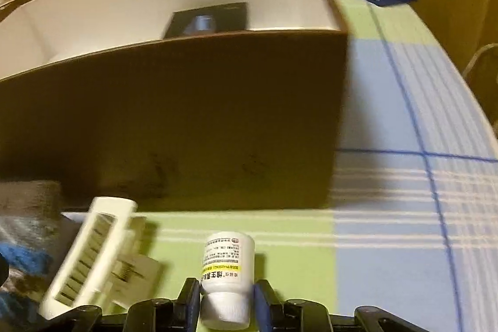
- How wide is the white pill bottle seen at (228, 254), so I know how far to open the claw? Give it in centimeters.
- ~2.2 cm
